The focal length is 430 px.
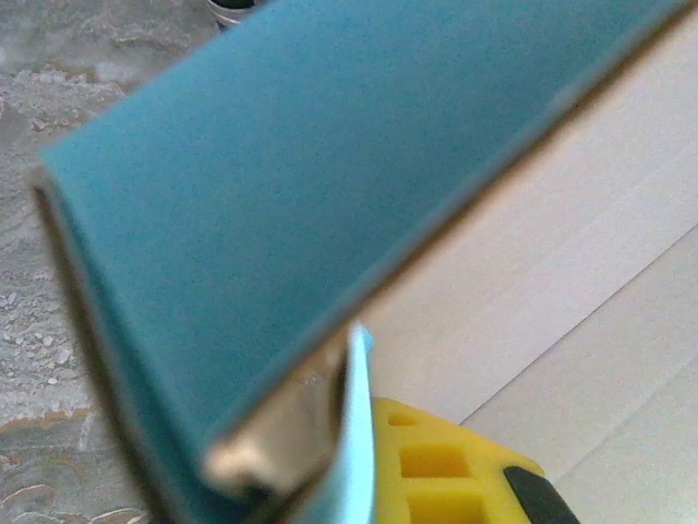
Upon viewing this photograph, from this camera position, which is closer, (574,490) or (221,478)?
(221,478)

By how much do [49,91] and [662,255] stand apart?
0.754ft

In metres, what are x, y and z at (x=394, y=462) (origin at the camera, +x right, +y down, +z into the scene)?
(0.006, 0.031, 0.066)

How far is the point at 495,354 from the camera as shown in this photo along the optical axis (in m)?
0.138

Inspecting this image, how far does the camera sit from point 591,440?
0.141 metres

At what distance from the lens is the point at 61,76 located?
15.6 cm

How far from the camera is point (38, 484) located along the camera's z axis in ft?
0.452

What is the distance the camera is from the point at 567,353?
146 mm

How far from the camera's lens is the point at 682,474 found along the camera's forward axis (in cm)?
14.1

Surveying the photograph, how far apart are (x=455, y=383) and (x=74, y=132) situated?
0.156 meters

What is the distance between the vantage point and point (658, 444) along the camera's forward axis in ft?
0.466

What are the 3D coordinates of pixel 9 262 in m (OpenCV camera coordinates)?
(-0.120, 0.000, 0.147)

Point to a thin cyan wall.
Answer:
[354,437]

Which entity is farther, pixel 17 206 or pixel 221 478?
pixel 17 206

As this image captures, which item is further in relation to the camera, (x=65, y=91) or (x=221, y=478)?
(x=65, y=91)

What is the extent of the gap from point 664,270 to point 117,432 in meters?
0.196

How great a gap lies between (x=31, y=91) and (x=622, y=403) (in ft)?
0.779

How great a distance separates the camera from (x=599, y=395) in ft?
0.472
